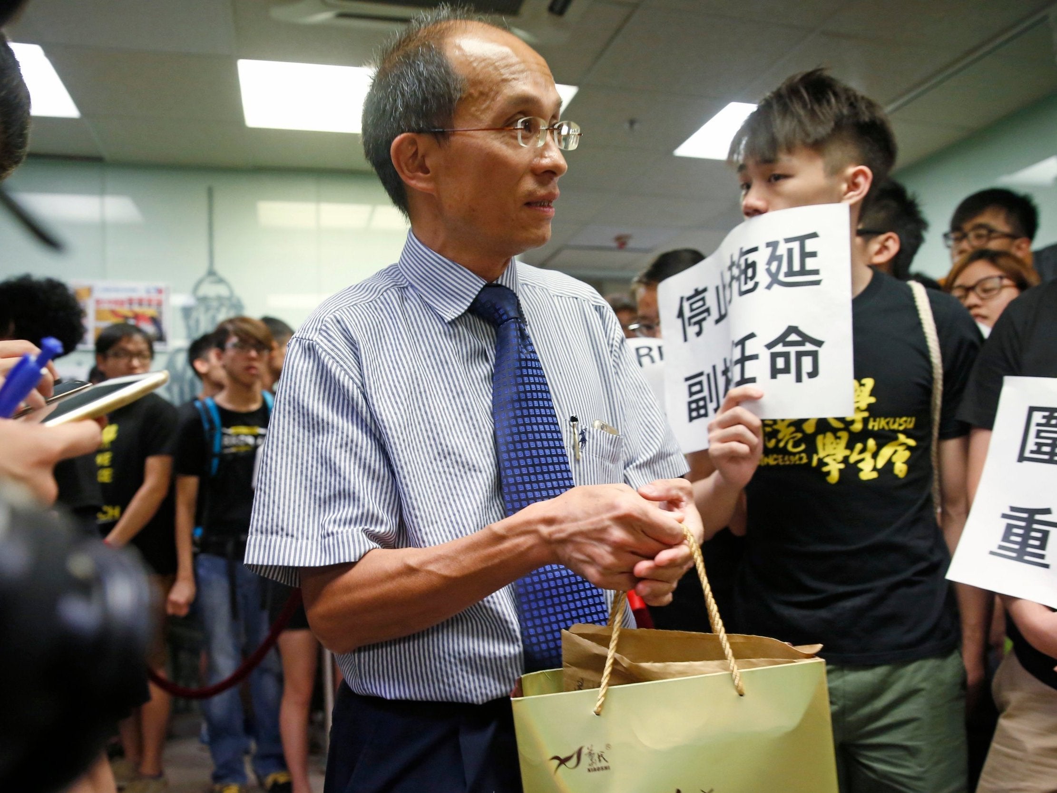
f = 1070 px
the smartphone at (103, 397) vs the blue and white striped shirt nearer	the smartphone
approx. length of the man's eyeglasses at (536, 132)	16.9 cm
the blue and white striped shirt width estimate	43.6 cm
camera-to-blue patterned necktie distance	105.7 cm
